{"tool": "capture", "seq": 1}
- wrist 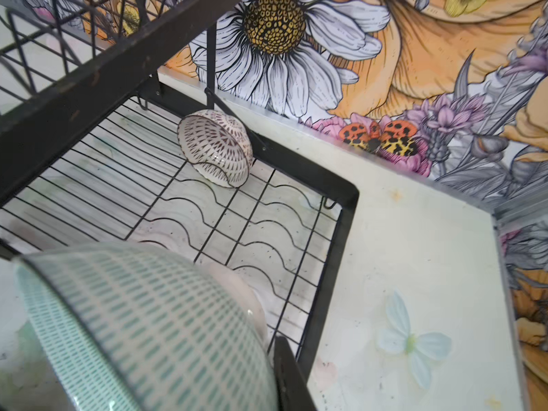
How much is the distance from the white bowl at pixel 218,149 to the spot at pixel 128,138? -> 15 cm
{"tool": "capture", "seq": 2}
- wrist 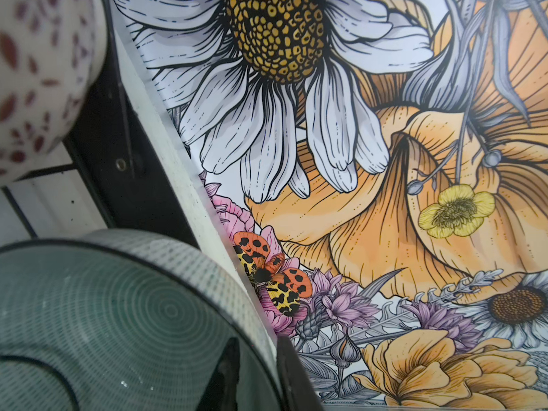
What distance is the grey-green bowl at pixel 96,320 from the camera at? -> 10 cm
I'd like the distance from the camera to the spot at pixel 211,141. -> 27 cm
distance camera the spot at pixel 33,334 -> 8 cm
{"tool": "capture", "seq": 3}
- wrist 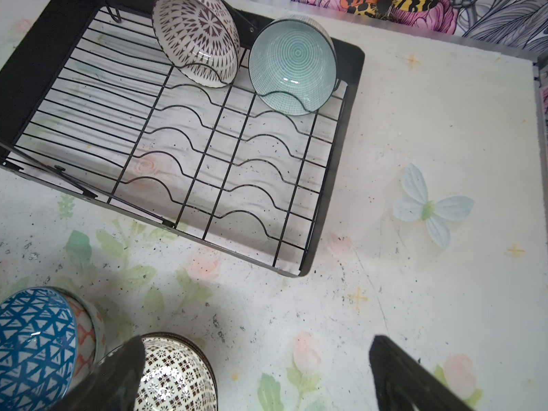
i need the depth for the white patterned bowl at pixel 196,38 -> 33 cm
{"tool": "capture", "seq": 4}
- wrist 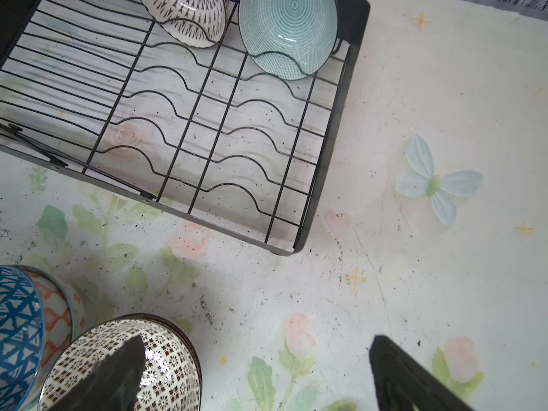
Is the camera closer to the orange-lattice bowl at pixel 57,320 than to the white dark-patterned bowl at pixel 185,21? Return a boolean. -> True
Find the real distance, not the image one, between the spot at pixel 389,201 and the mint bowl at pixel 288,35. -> 23 cm
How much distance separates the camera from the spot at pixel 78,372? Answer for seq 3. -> 18 cm
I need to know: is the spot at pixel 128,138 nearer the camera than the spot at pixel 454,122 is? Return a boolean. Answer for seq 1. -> True
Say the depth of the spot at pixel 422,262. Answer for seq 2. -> 28 cm
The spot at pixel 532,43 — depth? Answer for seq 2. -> 20 cm
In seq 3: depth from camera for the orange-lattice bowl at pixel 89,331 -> 20 cm
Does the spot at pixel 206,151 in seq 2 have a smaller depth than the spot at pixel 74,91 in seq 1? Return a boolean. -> False
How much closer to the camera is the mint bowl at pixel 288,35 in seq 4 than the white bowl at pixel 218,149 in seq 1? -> 7 cm
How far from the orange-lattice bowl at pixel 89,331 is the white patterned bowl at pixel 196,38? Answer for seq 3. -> 36 cm
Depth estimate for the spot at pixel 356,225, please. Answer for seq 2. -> 28 cm
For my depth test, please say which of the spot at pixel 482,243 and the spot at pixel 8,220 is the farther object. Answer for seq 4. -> The spot at pixel 482,243
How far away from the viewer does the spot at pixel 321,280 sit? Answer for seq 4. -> 27 cm
